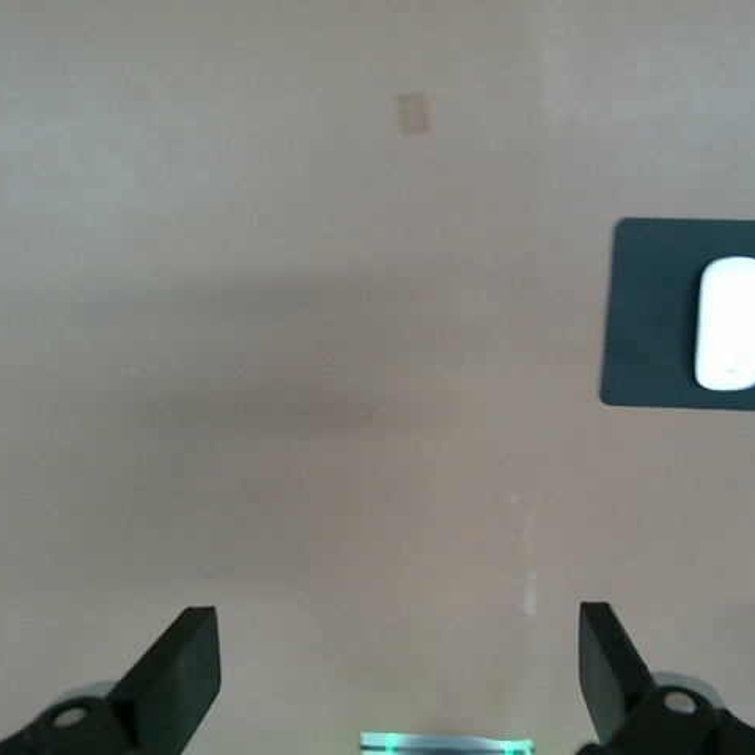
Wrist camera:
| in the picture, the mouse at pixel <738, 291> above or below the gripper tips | Above. |
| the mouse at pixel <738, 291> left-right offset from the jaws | Right 24.9 centimeters. |
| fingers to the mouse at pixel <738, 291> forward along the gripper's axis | 33.3 centimeters. |
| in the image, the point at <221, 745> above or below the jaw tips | Below. |
